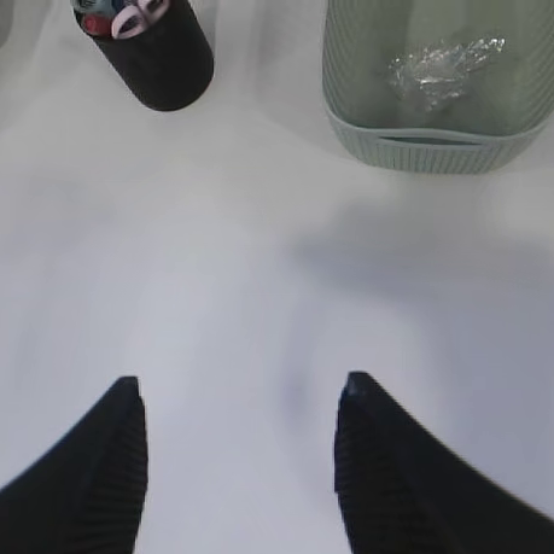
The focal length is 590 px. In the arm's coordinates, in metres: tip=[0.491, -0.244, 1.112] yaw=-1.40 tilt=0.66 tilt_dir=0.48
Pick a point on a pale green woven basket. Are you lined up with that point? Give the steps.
Pale green woven basket: at (494, 123)
Where the gripper would land, going straight down: (331, 383)
Gap right in the image ≈ 0.128 m
Gap up in the image ≈ 0.192 m
Image right, in the arm's axes = (cos(yaw), sin(yaw)) = (cos(-1.40), sin(-1.40)) = (0.170, -0.985)
Image up, in the arm's axes = (-sin(yaw), cos(yaw)) = (0.985, 0.170)
Move = gap right × image right + gap up × image up = 0.128 × (0.170, -0.985) + 0.192 × (0.985, 0.170) = (0.211, -0.093) m
New position = tip + move = (0.491, -0.244) + (0.211, -0.093) = (0.702, -0.337) m
Length of the move = √(0.211² + (-0.093)²) = 0.231 m
Lined up (within 0.02 m)? 0.231 ≥ 0.02, so no
